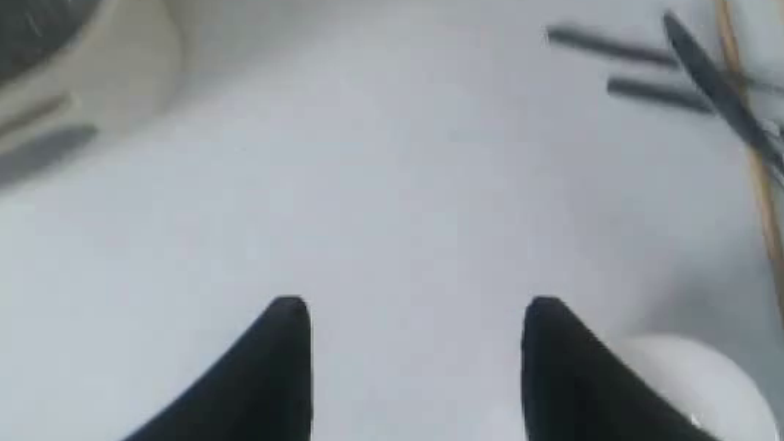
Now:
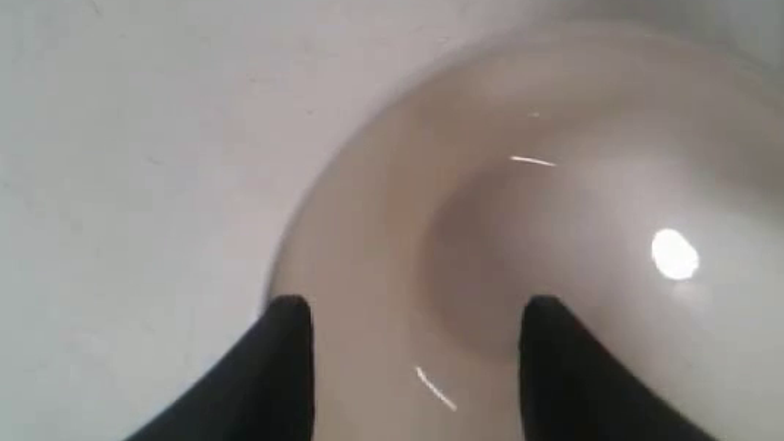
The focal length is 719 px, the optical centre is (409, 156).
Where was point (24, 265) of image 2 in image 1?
[425, 429]
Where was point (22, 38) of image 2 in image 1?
[430, 336]
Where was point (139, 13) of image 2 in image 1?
[471, 325]
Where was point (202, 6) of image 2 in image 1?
[495, 322]
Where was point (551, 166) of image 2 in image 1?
hidden
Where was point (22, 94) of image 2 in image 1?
[429, 357]
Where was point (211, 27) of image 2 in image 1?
[498, 330]
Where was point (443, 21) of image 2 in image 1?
[595, 326]
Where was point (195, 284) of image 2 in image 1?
out of view
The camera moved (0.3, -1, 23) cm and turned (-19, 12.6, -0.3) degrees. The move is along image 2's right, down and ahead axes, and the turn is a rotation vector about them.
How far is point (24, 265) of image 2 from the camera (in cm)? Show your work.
Same point in image 1: (425, 429)
Lens distortion: small
Corrected for the turn = (425, 429) rotated by (19, -12.6, 0.3) degrees = (267, 180)
Parallax in x = 267 - 24 = 243 px
Pixels from centre = 267 - 409 = -142 px
Depth = (focal length * move right - pixels from centre * move ahead) / parallax = (719 * 0.3 - (-142) * 23) / 243 = (215.7 - (-3266)) / 243 = 3481.7 / 243 = 14.3 cm
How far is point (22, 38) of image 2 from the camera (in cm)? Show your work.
Same point in image 1: (430, 336)
Lens distortion: small
Corrected for the turn = (430, 336) rotated by (19, -12.6, 0.3) degrees = (270, 94)
Parallax in x = 270 - 22 = 248 px
Pixels from centre = 270 - 409 = -139 px
Depth = (focal length * move right - pixels from centre * move ahead) / parallax = (719 * 0.3 - (-139) * 23) / 248 = (215.7 - (-3197)) / 248 = 3412.7 / 248 = 13.8 cm
